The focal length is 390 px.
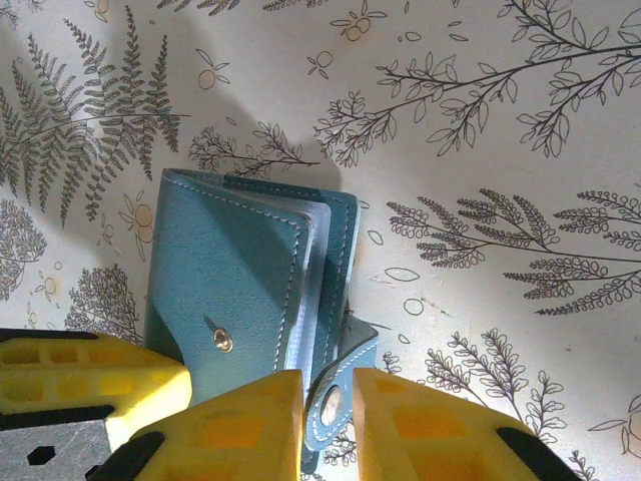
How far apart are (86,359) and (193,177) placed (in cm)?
7.3

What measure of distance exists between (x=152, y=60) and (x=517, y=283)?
168mm

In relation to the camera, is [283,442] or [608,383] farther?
[608,383]

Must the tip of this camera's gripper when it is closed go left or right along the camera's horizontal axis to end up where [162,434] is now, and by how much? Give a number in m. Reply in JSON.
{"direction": "left", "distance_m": 0.028}

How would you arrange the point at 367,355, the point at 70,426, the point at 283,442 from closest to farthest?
the point at 283,442
the point at 70,426
the point at 367,355

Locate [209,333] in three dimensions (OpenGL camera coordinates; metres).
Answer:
(-0.040, -0.033, -0.138)

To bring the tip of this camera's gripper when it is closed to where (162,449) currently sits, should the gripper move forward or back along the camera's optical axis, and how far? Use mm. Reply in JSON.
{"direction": "back", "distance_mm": 34}

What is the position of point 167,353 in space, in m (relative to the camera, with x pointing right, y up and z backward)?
(-0.060, -0.044, -0.151)

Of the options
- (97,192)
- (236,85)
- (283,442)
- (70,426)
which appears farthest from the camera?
(97,192)

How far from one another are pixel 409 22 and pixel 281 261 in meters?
0.085

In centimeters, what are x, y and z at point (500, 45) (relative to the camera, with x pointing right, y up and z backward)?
(5.2, 5.7, -11.3)

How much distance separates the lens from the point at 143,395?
0.405 feet

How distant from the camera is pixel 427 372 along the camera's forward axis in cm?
12.8

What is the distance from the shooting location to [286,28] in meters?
0.141

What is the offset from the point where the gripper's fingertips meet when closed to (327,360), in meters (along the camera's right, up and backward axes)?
(0.000, -0.005, -0.038)

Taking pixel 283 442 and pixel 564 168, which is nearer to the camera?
pixel 283 442

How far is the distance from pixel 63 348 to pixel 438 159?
0.140 metres

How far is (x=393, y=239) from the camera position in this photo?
0.130 metres

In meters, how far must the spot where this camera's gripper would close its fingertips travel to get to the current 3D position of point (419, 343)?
0.046

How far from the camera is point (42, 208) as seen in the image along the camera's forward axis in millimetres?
207

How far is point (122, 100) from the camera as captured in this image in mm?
177

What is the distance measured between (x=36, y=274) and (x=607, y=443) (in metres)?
0.263

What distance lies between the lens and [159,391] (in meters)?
0.128

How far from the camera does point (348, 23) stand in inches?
5.17

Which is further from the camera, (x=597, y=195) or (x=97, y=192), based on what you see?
(x=97, y=192)

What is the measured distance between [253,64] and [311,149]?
4.2cm

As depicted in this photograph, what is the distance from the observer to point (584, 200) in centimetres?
10.7
